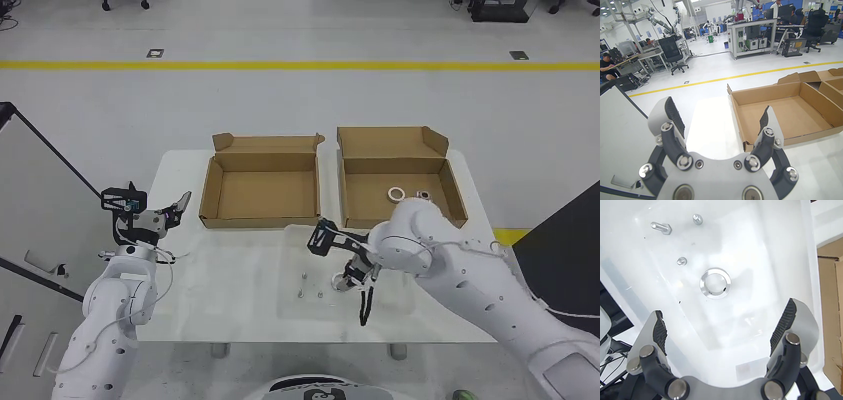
How much distance separates the camera from point x=680, y=207?
A. 7.0 inches
B. 1.6 inches
C. 3.3 inches
D. 0.7 inches
Answer:
A.
Between point x=616, y=307 and the hex bolt @ x=662, y=227, which is at greater depth?
A. the hex bolt @ x=662, y=227
B. point x=616, y=307
Answer:
B.
Distance from camera to point x=828, y=373 minus distance to point x=711, y=210: what is it?
A. 1.9 inches
B. 3.5 inches
Answer:
B.
Depth of point x=684, y=335 from the viewer?
A. 14.5 inches
B. 10.2 inches
C. 7.1 inches
D. 20.6 inches
Answer:
B.
What distance is point x=746, y=380 from the camera at?
A. 13.6 inches
B. 7.5 inches
Answer:
B.
Is the gap between the camera and point x=744, y=274 smaller than 10 inches?
A. Yes
B. No
Answer:
A.
Distance between point x=680, y=207 and the hex bolt @ x=662, y=227 please
A. 1.5 inches
B. 0.9 inches
Answer:
A.
